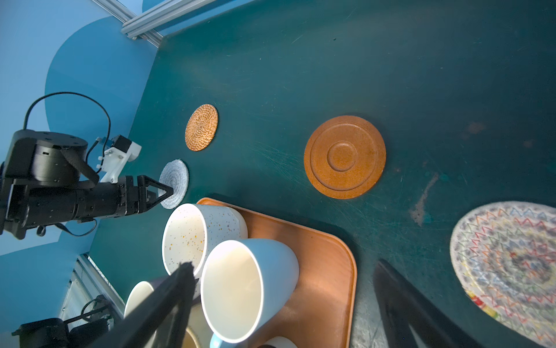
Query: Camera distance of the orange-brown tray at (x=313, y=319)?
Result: 24.2 cm
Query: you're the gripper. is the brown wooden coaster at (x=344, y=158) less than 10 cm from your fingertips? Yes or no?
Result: no
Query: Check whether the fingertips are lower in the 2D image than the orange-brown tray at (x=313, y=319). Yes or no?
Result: no
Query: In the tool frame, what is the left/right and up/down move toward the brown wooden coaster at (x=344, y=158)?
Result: right: 9.2 cm, down: 3.1 cm
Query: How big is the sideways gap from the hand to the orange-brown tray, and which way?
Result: right: 4.4 cm
